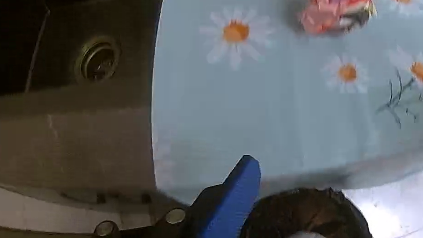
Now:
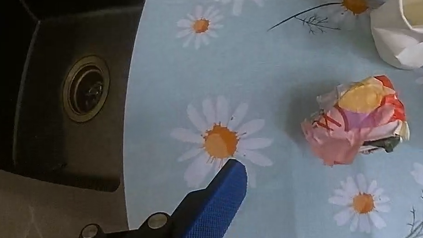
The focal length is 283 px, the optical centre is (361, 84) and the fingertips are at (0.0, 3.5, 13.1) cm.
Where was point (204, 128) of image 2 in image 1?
[224, 25]
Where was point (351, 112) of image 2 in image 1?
out of view
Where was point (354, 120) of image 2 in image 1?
out of view
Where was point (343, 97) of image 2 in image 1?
out of view
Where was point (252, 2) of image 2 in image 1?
out of view
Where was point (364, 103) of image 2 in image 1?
out of view
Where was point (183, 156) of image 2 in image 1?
[207, 42]
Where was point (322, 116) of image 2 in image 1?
out of view
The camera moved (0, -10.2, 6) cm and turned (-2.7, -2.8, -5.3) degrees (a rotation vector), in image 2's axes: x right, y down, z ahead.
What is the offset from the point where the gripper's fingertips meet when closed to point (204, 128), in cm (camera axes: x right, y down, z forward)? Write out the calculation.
Match in image 1: (224, 25)
Lens distortion: too large to triangulate
Depth ~ 16.5 cm
Right of the camera ~ -10.4 cm
Down from the camera ~ 2.9 cm
Offset = (right, down, depth) - fingertips = (-10.4, 2.9, 16.5) - (0.0, 3.5, 13.1) = (-10.4, -0.6, 3.4) cm
Between the fingers? no
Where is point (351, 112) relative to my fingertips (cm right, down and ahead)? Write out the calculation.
Match in image 1: out of view, so can't triangulate
Depth ~ 15.7 cm
Right of the camera = (x - centre x) * depth / focal length = (351 - 361) * 15.7 / 283 = -0.6 cm
Down from the camera = (y - centre y) * depth / focal length = (112 - 84) * 15.7 / 283 = 1.6 cm
Offset = (right, down, depth) - fingertips = (-0.6, 1.6, 15.7) - (0.0, 3.5, 13.1) = (-0.6, -1.9, 2.6) cm
Between the fingers? no
